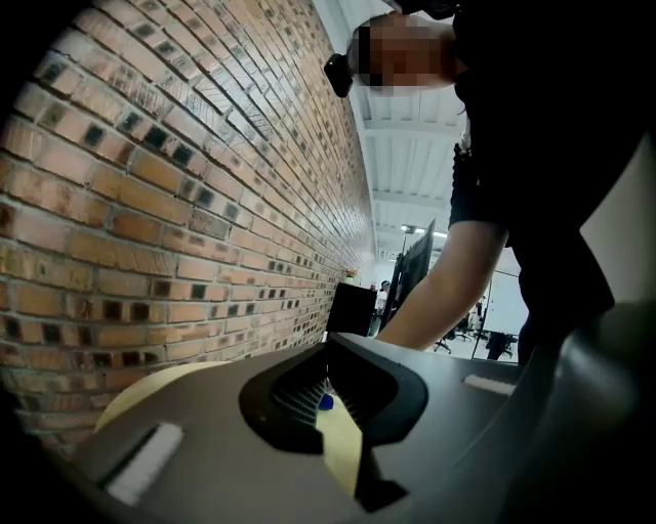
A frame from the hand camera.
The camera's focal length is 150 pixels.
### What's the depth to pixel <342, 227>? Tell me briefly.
Relative to the camera, pixel <342, 227> sits at a depth of 144.2 cm.

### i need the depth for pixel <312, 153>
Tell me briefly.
The z-distance from the camera to pixel <312, 153> is 70.9 cm.

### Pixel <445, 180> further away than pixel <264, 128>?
Yes.

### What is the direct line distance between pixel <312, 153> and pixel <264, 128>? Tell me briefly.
The 3D distance between pixel <312, 153> and pixel <264, 128> comes to 34.4 cm.

